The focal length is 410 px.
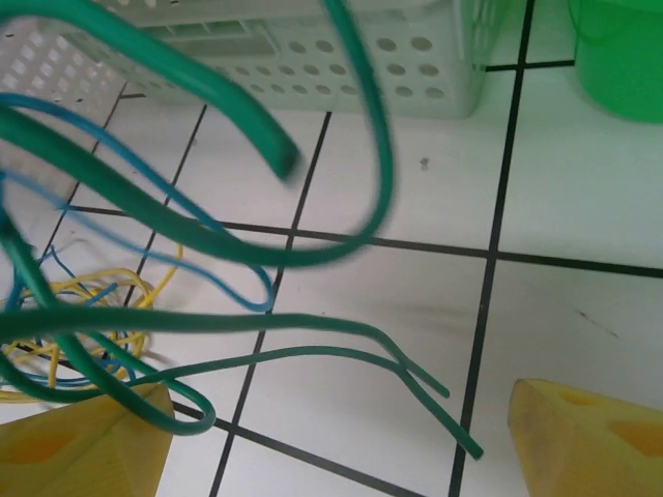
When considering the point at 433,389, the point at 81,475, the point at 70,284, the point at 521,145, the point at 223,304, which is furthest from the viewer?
the point at 70,284

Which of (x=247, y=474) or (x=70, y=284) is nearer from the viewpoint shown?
(x=247, y=474)

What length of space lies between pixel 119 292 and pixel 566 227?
9.58 inches

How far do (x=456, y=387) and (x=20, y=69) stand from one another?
11.87 inches

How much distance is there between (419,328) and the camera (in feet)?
0.572

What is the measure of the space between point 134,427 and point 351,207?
15.0 cm

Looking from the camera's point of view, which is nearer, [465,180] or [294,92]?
[465,180]

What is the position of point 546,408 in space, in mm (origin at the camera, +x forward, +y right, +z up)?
(78, 41, -30)

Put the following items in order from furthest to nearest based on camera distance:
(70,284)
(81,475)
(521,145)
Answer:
(70,284) → (521,145) → (81,475)

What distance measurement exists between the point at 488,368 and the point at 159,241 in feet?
0.655

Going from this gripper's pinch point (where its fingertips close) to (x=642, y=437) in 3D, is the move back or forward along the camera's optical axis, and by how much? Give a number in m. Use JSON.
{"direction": "back", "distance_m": 0.023}

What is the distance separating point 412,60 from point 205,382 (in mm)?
178

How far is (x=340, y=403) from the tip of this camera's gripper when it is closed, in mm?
88

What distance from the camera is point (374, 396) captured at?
0.561 feet

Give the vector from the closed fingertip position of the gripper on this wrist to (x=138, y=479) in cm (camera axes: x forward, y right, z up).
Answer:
(-1.3, -4.0, -1.0)

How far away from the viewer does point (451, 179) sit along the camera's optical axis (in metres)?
0.193

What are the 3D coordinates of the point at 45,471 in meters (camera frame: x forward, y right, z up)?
(0.059, -0.042, -0.032)

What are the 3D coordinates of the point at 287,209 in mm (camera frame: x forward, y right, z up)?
(224, -24, 24)

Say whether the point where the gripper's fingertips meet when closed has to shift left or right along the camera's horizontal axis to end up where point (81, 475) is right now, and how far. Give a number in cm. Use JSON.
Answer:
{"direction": "left", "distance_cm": 4.1}

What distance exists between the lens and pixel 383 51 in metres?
0.169

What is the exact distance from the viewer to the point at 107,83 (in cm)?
30.6

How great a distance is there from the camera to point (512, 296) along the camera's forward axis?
165 millimetres

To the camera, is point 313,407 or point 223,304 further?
point 223,304

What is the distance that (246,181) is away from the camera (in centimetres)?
24.3

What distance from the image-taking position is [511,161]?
185 mm

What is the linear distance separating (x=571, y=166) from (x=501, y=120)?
3.9 centimetres

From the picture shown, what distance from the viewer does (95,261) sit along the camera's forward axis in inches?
10.59
